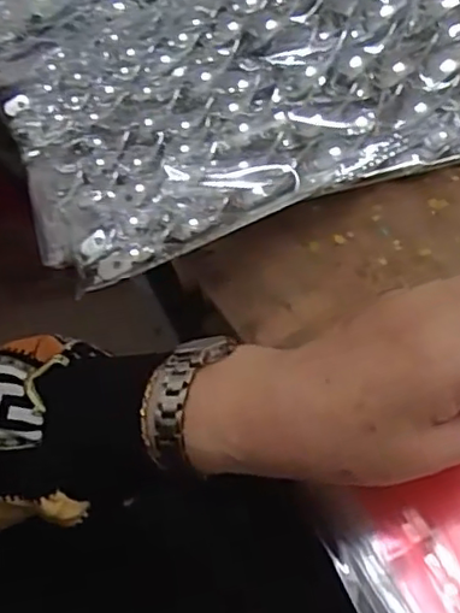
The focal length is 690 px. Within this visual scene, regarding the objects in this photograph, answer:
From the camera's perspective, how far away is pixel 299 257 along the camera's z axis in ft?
1.283

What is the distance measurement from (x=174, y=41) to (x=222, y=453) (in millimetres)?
253

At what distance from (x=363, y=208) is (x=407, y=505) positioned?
16.7 cm

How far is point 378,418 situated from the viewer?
25.1cm

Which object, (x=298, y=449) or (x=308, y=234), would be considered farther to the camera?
(x=308, y=234)

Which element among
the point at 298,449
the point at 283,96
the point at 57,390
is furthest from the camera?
the point at 283,96

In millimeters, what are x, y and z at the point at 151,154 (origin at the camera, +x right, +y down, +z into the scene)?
(-41, -80, 357)

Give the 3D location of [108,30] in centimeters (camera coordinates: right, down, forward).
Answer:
(-8.0, -18.3, 44.8)

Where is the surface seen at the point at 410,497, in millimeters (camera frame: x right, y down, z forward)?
(95, 100, 365)

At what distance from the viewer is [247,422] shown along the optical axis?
270mm

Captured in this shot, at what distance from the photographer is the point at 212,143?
0.357 metres

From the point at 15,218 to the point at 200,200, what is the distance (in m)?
0.688

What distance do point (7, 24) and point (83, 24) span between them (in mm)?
50

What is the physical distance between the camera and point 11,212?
3.157 ft

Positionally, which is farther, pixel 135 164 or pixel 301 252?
pixel 301 252

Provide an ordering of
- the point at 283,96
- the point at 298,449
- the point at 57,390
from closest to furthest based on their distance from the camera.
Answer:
the point at 298,449 < the point at 57,390 < the point at 283,96

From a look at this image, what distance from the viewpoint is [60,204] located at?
1.242 ft

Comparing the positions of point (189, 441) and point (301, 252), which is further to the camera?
point (301, 252)

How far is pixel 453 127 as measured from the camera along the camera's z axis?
398 mm

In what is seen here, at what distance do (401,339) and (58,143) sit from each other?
223 millimetres

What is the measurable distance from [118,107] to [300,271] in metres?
0.136

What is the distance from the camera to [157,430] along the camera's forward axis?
0.291 metres

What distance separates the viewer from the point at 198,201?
1.147 ft
